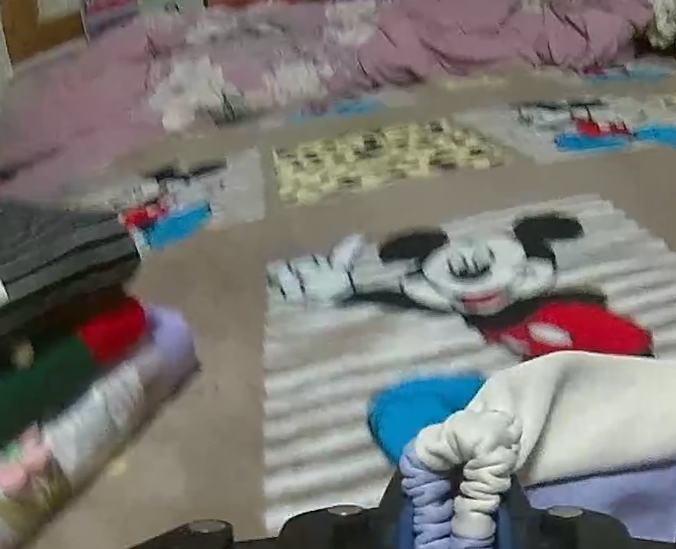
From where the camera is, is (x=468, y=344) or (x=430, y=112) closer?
(x=468, y=344)

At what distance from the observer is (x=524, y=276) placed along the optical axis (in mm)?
416

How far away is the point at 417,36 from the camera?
4.411 ft

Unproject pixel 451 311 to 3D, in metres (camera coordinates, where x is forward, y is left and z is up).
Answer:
(0.393, -0.071, -0.023)

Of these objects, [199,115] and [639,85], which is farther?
[199,115]

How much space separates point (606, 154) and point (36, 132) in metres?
1.308

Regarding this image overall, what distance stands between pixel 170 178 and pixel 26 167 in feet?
2.270

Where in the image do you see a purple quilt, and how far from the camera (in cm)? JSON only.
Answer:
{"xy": [366, 45], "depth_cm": 133.0}

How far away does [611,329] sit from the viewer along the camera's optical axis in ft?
1.110

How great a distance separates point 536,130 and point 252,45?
800 millimetres

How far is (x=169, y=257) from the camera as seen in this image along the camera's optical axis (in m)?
0.601

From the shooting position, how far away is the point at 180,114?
1.258 metres

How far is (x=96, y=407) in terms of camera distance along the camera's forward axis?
12.26 inches

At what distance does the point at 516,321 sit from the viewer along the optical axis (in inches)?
14.36

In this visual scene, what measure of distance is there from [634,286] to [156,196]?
25.15 inches

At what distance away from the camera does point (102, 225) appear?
31.6 cm

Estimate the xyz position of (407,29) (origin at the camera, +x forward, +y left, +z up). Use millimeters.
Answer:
(1350, -138, 556)

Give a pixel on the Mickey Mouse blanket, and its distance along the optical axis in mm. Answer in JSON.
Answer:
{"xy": [534, 231], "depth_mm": 481}

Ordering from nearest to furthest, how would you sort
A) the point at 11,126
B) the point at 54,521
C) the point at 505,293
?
1. the point at 54,521
2. the point at 505,293
3. the point at 11,126
